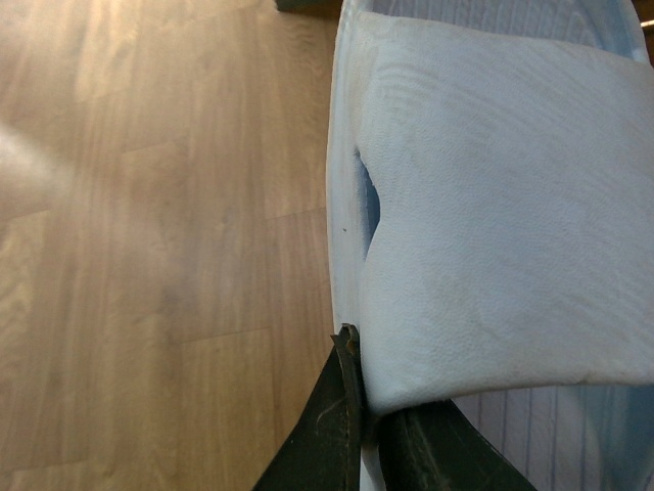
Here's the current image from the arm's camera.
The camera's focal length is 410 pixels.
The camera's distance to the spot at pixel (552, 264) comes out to 6.9 cm.
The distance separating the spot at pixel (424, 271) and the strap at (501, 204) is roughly 1.9 cm.
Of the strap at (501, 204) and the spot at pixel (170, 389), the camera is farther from the spot at pixel (170, 389).
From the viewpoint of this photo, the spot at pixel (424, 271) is 7.0 cm away.
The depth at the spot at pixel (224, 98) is 60.0 cm.
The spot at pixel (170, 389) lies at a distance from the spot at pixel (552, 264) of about 47.7 cm.
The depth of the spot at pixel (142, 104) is 62.6 cm.
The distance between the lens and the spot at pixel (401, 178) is 7.8 cm.
